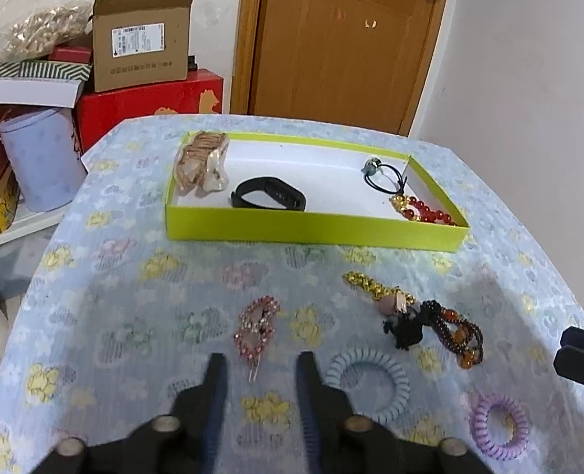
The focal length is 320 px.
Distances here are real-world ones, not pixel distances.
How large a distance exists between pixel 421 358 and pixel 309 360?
0.126 meters

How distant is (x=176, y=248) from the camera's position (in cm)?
23.6

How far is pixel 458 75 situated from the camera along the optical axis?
3.980 ft

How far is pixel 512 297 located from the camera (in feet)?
0.887

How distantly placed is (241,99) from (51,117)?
2.038 feet

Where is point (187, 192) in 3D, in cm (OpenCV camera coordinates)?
(-9.6, -4.3, 28.7)

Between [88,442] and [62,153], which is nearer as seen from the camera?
[88,442]

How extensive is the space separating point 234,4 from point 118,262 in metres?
0.942

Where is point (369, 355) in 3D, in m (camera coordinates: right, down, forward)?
(0.050, 0.073, 0.189)

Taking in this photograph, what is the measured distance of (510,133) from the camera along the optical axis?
105.6 centimetres

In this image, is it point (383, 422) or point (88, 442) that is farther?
point (383, 422)

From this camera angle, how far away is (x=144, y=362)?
16.0 centimetres

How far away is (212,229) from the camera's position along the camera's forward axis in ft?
0.794

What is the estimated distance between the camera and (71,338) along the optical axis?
0.521 feet

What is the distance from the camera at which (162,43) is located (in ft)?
2.141

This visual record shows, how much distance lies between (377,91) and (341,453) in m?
1.392

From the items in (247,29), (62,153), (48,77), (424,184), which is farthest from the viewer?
(247,29)

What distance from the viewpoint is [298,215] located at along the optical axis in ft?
0.805

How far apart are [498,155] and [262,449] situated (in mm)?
1419

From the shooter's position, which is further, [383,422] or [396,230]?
[396,230]

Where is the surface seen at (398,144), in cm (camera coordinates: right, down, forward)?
(18.3, -16.1, 51.7)

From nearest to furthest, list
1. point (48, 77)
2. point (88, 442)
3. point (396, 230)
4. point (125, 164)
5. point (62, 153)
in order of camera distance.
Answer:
point (88, 442), point (396, 230), point (125, 164), point (48, 77), point (62, 153)

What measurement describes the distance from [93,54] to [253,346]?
777mm
